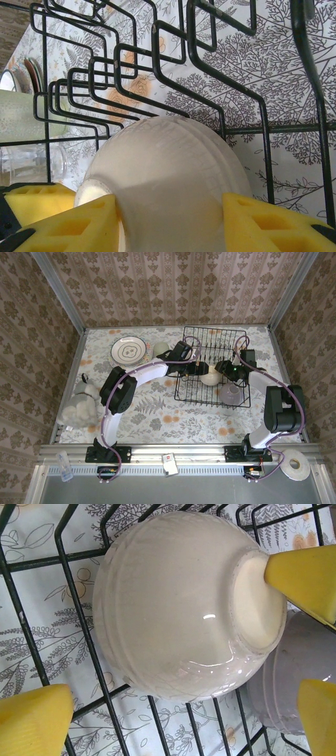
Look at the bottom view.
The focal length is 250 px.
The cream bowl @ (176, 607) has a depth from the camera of 4 inches.
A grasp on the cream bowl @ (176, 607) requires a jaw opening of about 4 inches.
